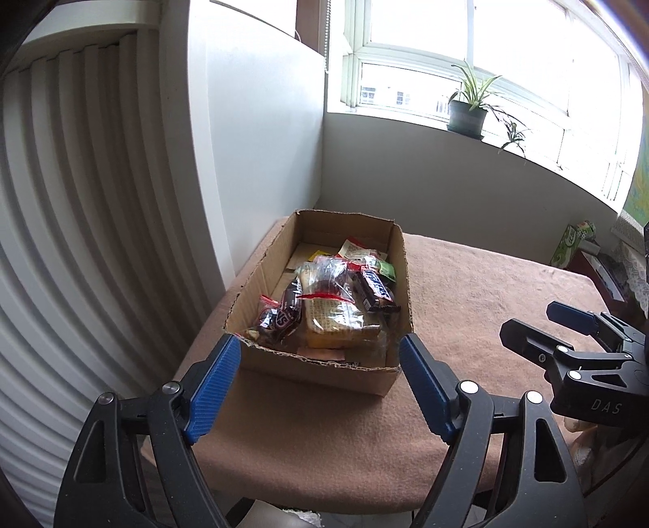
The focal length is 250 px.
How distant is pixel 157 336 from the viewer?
14.16 inches

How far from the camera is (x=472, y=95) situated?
56.3cm

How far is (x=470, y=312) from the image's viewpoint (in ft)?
1.02

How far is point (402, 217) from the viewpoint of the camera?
89.2cm

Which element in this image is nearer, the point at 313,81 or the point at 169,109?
the point at 169,109

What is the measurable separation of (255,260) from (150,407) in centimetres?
34.4

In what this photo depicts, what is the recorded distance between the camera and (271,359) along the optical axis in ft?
0.67

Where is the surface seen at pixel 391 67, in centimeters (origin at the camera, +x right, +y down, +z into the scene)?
(42.9, -121.9, 109.1)

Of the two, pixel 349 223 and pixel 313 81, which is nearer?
pixel 349 223

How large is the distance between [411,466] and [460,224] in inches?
35.22

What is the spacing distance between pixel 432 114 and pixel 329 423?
166.2cm

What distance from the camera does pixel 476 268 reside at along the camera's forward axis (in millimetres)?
392

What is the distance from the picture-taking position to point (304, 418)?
203 millimetres

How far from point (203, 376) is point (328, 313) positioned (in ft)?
0.59

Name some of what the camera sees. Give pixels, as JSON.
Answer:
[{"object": "window", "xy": [426, 30]}]

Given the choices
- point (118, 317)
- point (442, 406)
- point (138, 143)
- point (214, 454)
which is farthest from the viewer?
point (118, 317)

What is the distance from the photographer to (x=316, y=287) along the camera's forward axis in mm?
248

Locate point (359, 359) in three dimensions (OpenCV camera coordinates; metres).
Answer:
(0.042, 0.094, 0.250)
